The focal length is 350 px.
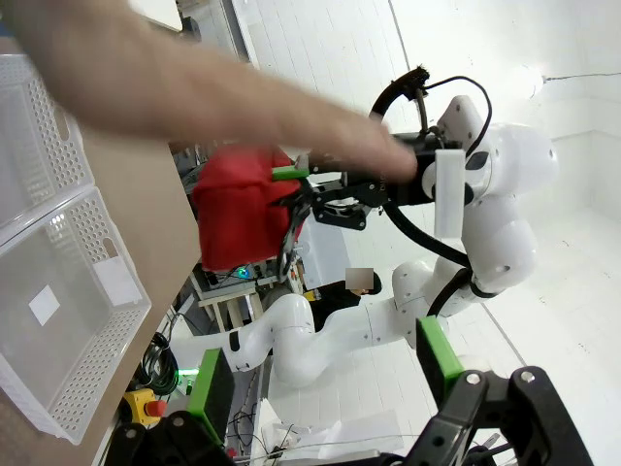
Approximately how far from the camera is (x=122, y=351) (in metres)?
0.403

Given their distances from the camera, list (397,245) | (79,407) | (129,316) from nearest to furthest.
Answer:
(79,407)
(129,316)
(397,245)

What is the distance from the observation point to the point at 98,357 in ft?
1.298

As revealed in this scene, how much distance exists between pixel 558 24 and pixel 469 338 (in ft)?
12.468

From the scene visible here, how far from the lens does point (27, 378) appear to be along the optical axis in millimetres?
316

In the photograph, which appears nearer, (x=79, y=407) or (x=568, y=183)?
(x=79, y=407)

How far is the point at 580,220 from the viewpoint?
3.556 metres

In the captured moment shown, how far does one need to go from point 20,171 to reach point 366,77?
362.0 centimetres

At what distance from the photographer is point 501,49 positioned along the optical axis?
310.3 centimetres

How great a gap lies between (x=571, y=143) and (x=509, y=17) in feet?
5.707

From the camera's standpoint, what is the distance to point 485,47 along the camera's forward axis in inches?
122.75

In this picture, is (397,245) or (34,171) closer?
(34,171)

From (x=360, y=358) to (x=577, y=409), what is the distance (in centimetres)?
200.0

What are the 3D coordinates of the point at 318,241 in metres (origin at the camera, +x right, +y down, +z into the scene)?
(0.108, 0.005, 2.468)

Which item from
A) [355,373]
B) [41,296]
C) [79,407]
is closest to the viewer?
[79,407]

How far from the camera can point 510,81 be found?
3.236m

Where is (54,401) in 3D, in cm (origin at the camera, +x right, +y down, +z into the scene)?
(-30.6, 19.8, 32.3)

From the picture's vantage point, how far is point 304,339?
2.619 ft

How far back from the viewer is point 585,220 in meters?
3.526

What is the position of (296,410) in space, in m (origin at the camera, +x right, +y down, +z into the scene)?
(-0.061, 1.481, 2.836)

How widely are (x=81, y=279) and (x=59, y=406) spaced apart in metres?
0.216

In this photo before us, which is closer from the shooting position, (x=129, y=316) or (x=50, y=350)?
(x=50, y=350)

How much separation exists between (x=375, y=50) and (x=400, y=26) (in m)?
0.393
